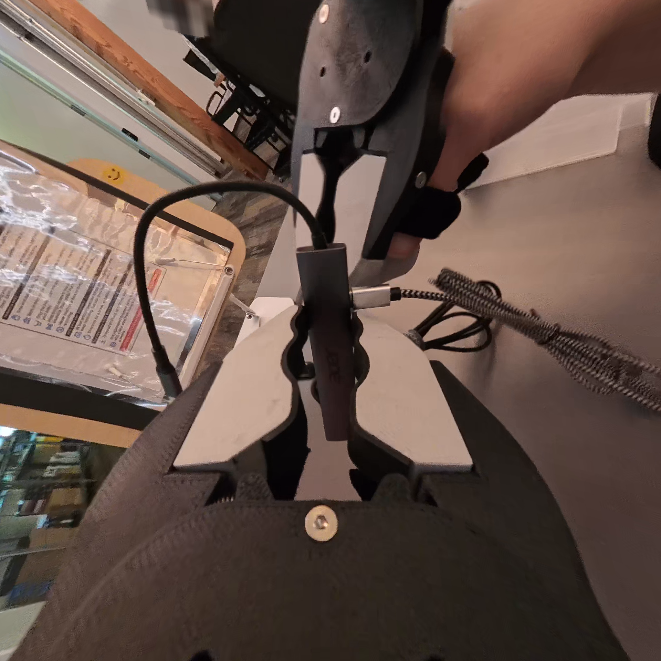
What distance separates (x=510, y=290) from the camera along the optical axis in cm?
26.7

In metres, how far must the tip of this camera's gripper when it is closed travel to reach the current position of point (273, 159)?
3.359

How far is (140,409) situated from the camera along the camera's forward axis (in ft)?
1.193

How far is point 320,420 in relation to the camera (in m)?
0.374

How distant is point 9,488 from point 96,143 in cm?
400.3

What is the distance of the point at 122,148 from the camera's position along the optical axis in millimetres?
3236

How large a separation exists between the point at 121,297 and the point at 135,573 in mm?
404

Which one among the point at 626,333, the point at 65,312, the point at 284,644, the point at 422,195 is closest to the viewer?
the point at 284,644

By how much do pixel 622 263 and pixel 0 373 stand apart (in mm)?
615

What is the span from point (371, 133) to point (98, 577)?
0.507ft

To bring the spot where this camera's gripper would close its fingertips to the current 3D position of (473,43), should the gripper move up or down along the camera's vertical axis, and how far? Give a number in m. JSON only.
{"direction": "up", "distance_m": 0.104}

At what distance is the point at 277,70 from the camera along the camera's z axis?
77.5 cm

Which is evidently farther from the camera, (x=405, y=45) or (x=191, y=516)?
(x=405, y=45)

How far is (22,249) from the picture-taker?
31.9cm

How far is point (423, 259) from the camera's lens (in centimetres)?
34.9

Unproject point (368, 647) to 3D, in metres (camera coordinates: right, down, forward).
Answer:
(0.005, 0.043, 0.038)

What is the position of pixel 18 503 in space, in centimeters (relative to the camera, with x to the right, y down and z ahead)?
(-340.5, 189.1, 302.6)

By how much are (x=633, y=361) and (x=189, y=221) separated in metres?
0.490

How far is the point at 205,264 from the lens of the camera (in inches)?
15.55

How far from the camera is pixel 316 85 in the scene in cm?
12.9

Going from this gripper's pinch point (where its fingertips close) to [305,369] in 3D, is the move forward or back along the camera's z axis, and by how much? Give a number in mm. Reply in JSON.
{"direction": "forward", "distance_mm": 140}

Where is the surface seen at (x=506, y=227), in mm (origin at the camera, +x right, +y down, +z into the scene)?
(185, -108, 290)

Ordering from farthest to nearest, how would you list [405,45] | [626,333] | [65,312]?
[65,312] > [626,333] > [405,45]

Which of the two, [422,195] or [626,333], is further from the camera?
[626,333]

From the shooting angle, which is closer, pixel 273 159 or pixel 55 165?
pixel 55 165

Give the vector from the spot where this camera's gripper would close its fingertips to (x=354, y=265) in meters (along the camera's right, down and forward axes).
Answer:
(0.012, -0.022, -0.013)

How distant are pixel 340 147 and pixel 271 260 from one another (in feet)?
1.682
